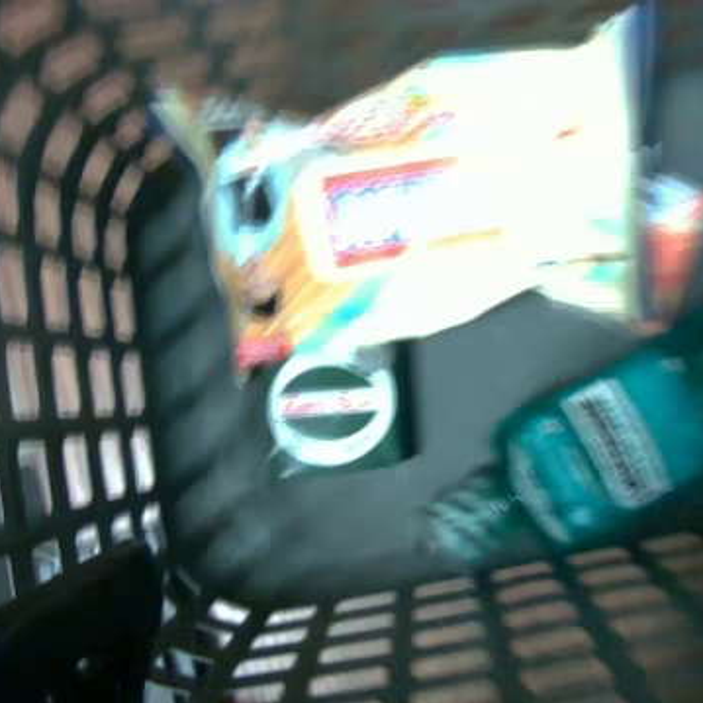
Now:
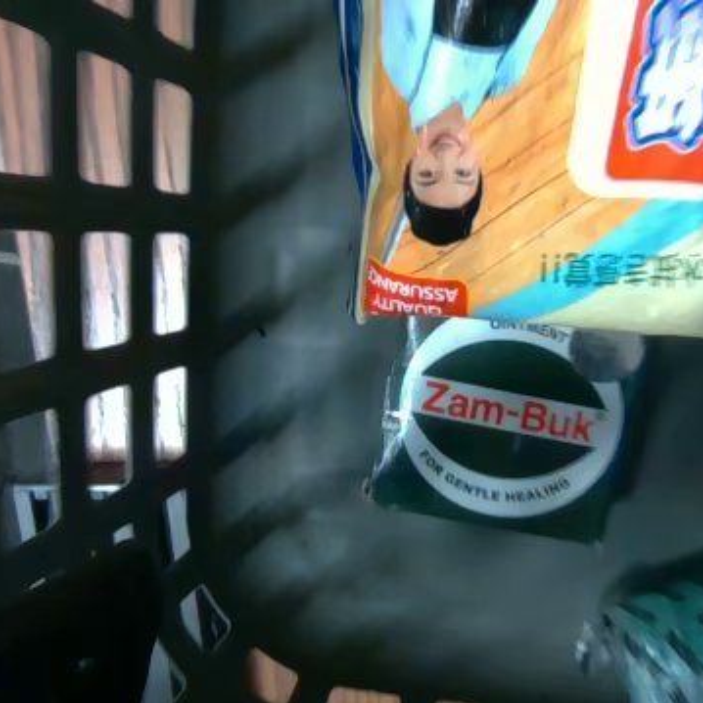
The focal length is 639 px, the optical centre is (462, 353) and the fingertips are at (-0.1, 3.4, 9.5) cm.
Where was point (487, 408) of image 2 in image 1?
[316, 404]
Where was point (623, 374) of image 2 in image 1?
[383, 365]
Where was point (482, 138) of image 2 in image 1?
[270, 265]
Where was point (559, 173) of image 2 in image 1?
[309, 275]
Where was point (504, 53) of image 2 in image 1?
[270, 227]
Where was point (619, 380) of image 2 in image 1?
[382, 368]
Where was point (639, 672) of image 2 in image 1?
[440, 526]
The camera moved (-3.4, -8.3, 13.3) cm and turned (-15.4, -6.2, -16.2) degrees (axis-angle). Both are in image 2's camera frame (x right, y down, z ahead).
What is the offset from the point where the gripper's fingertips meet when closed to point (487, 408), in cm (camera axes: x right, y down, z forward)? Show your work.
Match in image 1: (316, 404)
Lens distortion: small
With the camera's turn undone = (316, 404) rotated by (15.4, 6.2, 16.2) degrees = (400, 200)
Disparity in y = 200 - 408 = -208 px
Pixels from centre = 200 - 353 = -153 px
Depth = (focal length × move down - pixels from centre × move ahead) / disparity = (639 × (-8.3) - (-153) × 13.3) / (-208) = (-5303.7 - (-2034.9)) / (-208) = -3268.8 / (-208) = 15.7 cm
Right of the camera = (x - centre x) × depth / focal length = (487 - 462) × 15.7 / 639 = 0.6 cm
Down from the camera = (y - centre y) × depth / focal length = (408 - 353) × 15.7 / 639 = 1.4 cm
Offset = (right, down, depth) - fingertips = (0.6, 1.4, 15.7) - (-0.1, 3.4, 9.5) = (0.7, -2.0, 6.2) cm
Is that point where the fingertips would close? no
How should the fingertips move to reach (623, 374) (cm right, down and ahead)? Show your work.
Match in image 1: (383, 365)
Lens distortion: small
With the camera's turn undone = (383, 365) rotated by (15.4, 6.2, 16.2) degrees = (475, 179)
Disparity in y = 179 - 374 = -195 px
Pixels from centre = 179 - 353 = -174 px
Depth = (focal length × move down - pixels from centre × move ahead) / disparity = (639 × (-8.3) - (-174) × 13.3) / (-195) = (-5303.7 - (-2314.2)) / (-195) = -2989.5 / (-195) = 15.3 cm
Right of the camera = (x - centre x) × depth / focal length = (623 - 462) × 15.3 / 639 = 3.9 cm
Down from the camera = (y - centre y) × depth / focal length = (374 - 353) × 15.3 / 639 = 0.5 cm
Offset = (right, down, depth) - fingertips = (3.9, 0.5, 15.3) - (-0.1, 3.4, 9.5) = (4.0, -2.9, 5.8) cm
Is that point where the fingertips would close? no
